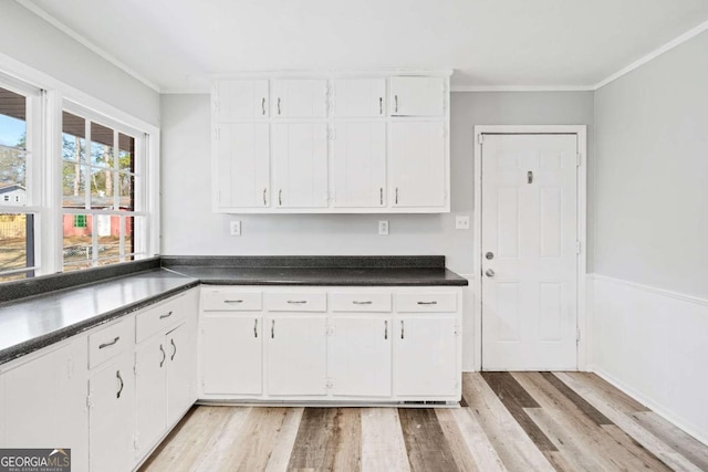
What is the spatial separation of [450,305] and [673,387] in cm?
145

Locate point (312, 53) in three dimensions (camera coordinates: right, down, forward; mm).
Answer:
(-278, -1222, 2629)

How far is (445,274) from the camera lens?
114 inches

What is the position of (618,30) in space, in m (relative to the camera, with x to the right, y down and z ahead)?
(1.57, -1.22, 2.32)

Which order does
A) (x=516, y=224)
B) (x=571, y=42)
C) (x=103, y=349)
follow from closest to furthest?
(x=103, y=349) < (x=571, y=42) < (x=516, y=224)

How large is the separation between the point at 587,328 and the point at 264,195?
9.37ft

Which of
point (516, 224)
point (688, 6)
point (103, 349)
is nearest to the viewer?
point (103, 349)

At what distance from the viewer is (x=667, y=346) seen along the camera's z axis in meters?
2.52

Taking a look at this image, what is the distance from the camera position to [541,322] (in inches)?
129

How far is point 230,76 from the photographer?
9.66 ft

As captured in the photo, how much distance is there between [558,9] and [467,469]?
245 cm

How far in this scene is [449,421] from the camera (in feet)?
8.16

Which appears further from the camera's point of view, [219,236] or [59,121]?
[219,236]

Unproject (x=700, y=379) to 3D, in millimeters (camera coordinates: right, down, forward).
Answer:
(2012, 834, 2279)

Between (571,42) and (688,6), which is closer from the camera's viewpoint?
(688,6)

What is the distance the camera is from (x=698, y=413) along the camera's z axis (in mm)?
2277

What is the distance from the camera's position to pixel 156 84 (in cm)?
317

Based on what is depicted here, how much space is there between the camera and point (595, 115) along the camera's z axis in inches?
128

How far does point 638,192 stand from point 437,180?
140 cm

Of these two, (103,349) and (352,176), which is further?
(352,176)

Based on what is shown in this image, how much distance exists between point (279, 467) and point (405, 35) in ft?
8.29

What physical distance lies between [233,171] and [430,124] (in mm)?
1517

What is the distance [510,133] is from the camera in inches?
129
